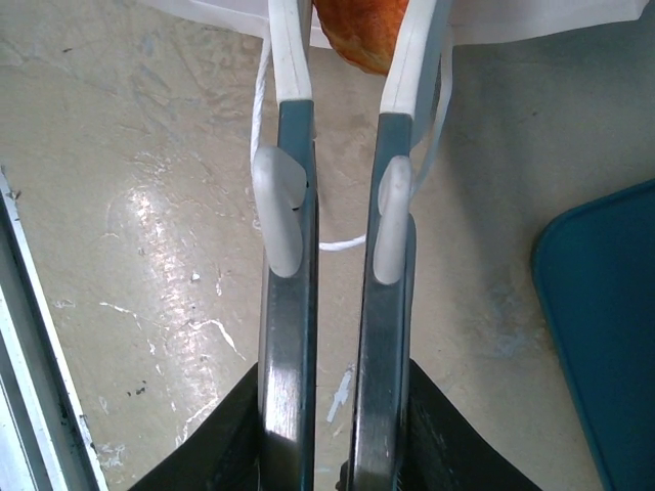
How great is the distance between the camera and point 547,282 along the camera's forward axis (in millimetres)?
230

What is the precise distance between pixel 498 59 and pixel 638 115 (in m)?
0.088

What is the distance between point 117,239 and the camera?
0.778 ft

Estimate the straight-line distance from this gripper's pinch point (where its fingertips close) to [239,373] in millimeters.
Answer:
156

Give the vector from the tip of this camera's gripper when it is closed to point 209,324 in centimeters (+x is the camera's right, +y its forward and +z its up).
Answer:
(-7.1, 14.1, -1.6)

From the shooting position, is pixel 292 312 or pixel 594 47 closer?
pixel 292 312

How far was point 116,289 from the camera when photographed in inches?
9.33

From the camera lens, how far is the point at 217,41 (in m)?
0.236

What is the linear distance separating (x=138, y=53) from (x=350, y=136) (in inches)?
5.35

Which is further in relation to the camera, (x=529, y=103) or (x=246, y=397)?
(x=529, y=103)

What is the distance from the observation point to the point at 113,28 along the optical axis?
237mm

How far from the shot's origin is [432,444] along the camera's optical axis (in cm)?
6.1

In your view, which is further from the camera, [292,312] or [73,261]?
[73,261]

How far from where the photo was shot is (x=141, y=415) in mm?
237

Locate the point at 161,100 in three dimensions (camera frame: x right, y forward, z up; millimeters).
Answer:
(-99, 237, 85)

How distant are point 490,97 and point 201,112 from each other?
17.1 centimetres

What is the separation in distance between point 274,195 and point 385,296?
0.028 metres

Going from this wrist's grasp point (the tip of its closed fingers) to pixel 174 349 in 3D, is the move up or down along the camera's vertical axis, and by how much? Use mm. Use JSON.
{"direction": "down", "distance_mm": 30}

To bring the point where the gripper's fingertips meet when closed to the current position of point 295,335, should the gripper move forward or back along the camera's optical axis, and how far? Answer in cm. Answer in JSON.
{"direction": "back", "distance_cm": 2.2}

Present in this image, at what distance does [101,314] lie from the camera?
9.34 inches

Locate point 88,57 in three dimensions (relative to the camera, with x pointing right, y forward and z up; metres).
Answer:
(-0.143, 0.237, 0.111)

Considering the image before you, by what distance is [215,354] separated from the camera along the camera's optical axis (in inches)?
9.30

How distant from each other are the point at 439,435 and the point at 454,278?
0.602 ft

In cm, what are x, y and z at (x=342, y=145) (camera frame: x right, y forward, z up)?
(0.9, 23.6, 5.7)

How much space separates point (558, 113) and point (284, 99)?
0.212 metres
